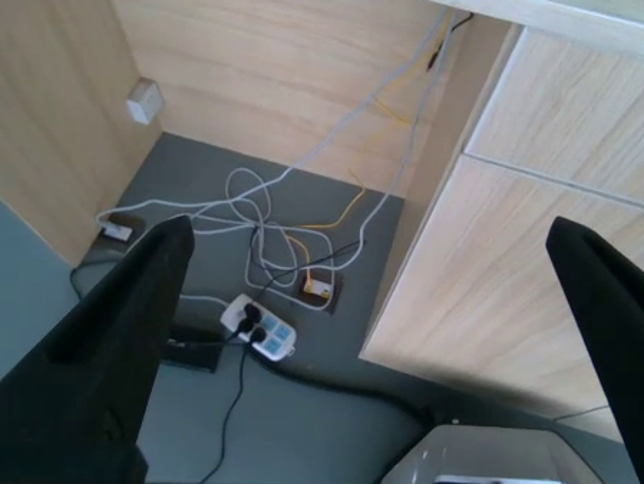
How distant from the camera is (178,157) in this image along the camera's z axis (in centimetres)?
115.0

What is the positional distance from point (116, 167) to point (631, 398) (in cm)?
110.7

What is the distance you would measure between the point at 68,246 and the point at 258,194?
40.9 centimetres

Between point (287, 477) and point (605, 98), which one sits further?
point (287, 477)

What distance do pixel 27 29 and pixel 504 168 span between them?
752mm

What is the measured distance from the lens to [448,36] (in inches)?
29.16

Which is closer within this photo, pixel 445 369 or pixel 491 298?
pixel 491 298

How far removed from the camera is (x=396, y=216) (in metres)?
1.098

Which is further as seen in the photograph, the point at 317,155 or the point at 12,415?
the point at 317,155

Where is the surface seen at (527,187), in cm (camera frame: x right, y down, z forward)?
(17.1, -4.5, 39.1)

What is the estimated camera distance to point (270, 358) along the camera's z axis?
96.2 cm

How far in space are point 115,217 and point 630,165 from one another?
3.282ft

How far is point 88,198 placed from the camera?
1.002 m

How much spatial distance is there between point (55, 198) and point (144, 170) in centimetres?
24.8

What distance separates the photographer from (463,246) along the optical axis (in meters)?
0.493

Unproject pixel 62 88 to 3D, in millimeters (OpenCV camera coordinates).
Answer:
(-451, -267, 852)

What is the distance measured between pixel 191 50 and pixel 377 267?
581mm

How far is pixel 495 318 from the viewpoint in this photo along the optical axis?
24.14 inches

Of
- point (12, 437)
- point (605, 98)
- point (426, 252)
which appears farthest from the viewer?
point (426, 252)

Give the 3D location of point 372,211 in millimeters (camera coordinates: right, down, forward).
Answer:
(118, -69, 1105)

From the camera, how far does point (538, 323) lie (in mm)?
594

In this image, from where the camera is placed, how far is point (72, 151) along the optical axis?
91.8 cm

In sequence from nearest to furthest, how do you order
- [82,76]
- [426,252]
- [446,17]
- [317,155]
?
[426,252] → [446,17] → [82,76] → [317,155]
